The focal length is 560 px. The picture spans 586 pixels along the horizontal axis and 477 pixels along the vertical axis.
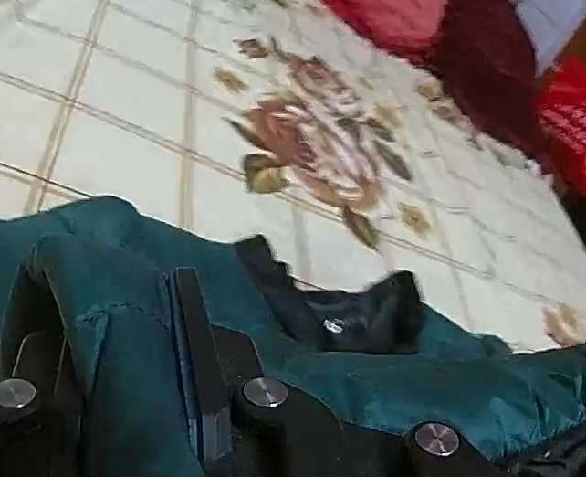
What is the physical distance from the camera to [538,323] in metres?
0.665

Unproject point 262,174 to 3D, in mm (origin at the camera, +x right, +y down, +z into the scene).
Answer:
(-27, -58, 504)

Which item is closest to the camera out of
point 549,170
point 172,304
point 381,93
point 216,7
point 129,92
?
point 172,304

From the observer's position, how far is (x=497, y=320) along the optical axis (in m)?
0.600

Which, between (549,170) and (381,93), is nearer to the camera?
(381,93)

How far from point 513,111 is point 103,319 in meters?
1.364

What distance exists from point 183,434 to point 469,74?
4.134ft

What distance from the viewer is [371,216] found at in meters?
0.575

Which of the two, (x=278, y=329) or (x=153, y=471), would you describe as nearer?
(x=153, y=471)

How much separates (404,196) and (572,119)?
40.32 inches

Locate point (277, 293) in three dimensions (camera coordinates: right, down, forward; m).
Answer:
(-0.010, 0.036, 0.373)

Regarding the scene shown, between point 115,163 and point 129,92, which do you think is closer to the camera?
point 115,163

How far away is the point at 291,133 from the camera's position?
58.1 cm

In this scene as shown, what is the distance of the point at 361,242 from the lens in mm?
534

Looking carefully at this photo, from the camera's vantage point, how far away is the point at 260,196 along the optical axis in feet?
1.588

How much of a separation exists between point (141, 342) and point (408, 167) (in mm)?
645

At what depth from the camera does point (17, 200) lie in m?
0.323

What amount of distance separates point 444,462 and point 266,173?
443 millimetres

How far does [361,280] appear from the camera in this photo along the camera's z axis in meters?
0.497

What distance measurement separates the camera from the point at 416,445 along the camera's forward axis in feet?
0.267

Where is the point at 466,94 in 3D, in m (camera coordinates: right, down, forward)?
(0.393, -0.293, 1.168)

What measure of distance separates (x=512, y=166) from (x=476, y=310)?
523 mm

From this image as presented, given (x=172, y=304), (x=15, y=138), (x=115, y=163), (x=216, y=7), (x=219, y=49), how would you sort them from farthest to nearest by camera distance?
(x=216, y=7)
(x=219, y=49)
(x=115, y=163)
(x=15, y=138)
(x=172, y=304)
